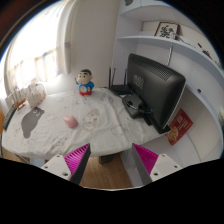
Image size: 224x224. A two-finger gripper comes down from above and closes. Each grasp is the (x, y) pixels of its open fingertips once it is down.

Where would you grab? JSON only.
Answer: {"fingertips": [[64, 125], [76, 118]]}

